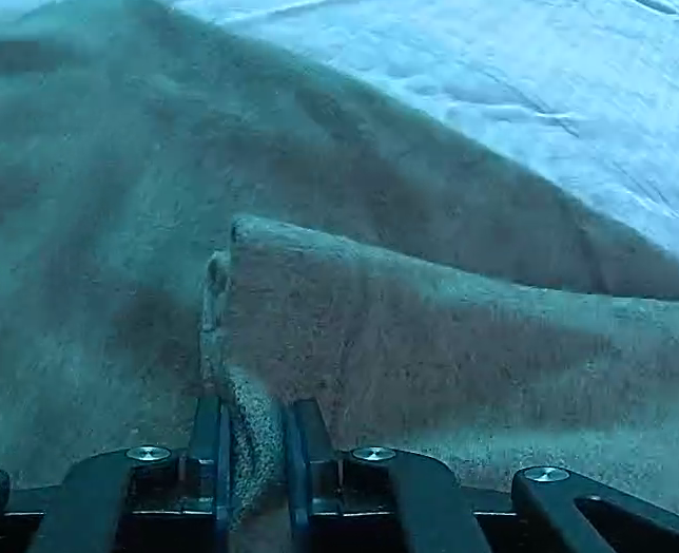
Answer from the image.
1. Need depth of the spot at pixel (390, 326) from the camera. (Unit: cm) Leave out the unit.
16.2
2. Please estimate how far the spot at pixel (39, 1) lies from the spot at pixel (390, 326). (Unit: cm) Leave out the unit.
18.8
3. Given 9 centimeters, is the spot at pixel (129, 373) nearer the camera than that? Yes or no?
no
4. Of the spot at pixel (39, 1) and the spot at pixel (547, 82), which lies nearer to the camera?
spot at pixel (39, 1)
